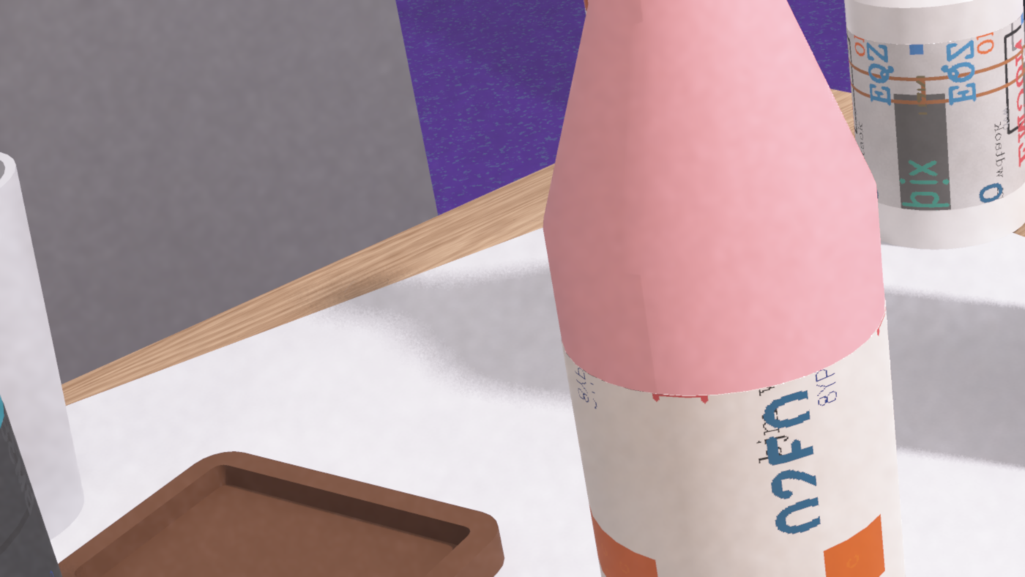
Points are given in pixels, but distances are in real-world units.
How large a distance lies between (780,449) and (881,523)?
3.3 centimetres

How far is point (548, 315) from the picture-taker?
57.9 cm

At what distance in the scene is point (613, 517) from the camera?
12.02 inches

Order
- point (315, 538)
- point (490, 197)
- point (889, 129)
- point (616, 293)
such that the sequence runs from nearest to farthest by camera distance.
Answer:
point (616, 293) < point (315, 538) < point (889, 129) < point (490, 197)

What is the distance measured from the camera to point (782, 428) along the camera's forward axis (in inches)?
11.12

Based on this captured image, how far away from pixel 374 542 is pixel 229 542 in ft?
0.147

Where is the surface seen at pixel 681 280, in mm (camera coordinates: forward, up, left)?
(271, 1, -28)

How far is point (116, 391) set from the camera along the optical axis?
0.580 m

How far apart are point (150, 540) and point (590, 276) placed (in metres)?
0.245

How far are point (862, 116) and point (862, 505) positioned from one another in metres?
0.301

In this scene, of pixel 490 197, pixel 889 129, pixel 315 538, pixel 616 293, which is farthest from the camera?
pixel 490 197

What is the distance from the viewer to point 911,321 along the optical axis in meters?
0.532

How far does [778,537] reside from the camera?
29.1 cm

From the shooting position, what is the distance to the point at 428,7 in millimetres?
3710

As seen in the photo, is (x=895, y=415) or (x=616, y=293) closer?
(x=616, y=293)

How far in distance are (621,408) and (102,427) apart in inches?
12.29

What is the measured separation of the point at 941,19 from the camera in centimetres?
53.9

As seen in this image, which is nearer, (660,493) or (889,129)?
(660,493)

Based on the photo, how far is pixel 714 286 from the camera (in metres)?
0.270

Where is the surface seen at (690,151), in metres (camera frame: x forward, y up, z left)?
(0.268, 0.022, -0.029)

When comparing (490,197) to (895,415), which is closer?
(895,415)

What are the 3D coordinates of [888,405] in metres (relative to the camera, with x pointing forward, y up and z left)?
(0.301, -0.021, -0.069)

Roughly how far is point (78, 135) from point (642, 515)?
0.694 m
